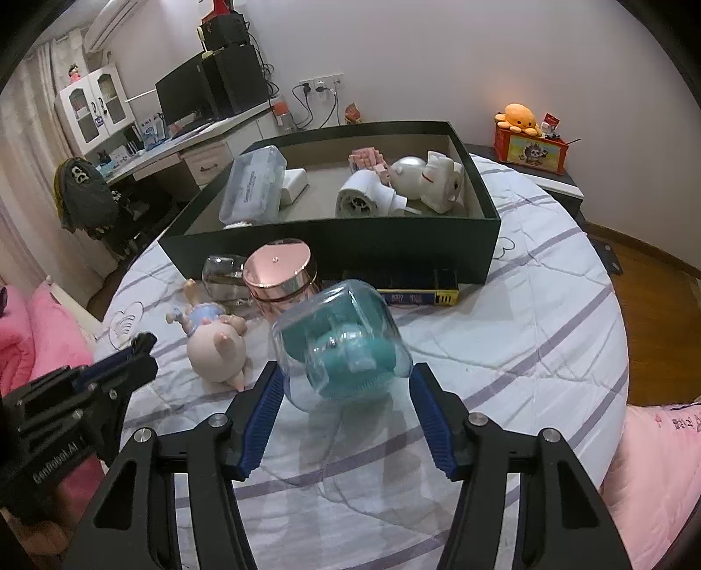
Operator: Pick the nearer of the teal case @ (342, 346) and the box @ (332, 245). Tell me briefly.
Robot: The teal case is in front.
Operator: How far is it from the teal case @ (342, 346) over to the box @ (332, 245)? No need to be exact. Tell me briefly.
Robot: Estimated: 4 inches.
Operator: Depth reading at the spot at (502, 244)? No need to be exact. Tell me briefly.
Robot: I'd say 8 inches.
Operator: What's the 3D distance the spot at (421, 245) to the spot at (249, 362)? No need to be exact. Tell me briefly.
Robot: roughly 5 inches
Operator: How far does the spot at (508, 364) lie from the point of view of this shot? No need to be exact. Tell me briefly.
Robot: Estimated at 5 inches.
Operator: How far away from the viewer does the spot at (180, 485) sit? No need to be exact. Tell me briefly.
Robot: Close to 5 inches.
